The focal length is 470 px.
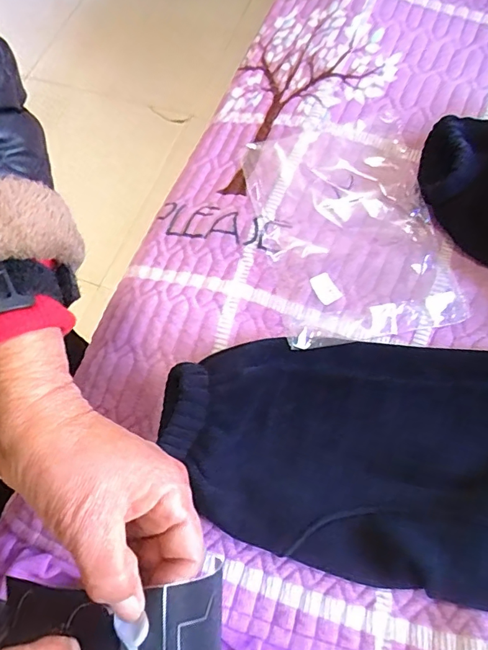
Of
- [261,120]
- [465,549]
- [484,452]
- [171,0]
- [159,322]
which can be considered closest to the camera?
[465,549]

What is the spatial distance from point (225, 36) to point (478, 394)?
126.8 cm

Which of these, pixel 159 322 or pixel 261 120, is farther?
pixel 261 120

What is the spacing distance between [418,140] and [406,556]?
1.419 feet

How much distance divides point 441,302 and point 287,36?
1.379ft

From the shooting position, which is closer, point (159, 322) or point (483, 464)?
point (483, 464)

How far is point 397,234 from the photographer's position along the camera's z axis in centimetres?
48.6

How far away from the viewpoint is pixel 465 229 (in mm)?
476

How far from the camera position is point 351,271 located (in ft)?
1.581

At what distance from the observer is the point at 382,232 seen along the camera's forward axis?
19.23 inches

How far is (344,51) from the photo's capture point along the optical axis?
576 millimetres

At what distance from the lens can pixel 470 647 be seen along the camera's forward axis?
14.30 inches

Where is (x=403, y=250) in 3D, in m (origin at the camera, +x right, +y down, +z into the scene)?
(0.164, -0.077, 0.482)

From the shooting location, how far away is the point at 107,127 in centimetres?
151.1

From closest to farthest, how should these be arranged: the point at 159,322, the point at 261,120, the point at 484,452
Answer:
the point at 484,452
the point at 159,322
the point at 261,120

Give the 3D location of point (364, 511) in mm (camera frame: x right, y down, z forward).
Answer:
(104, 161, 404)

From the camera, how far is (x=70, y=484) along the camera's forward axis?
20.2 cm

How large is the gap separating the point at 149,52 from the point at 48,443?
4.867 feet

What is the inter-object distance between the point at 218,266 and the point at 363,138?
0.222 meters

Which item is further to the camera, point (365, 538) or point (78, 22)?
point (78, 22)

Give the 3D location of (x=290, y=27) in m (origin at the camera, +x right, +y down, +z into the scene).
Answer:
(0.062, -0.396, 0.624)

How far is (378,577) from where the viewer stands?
376mm

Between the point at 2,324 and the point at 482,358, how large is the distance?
1.349ft
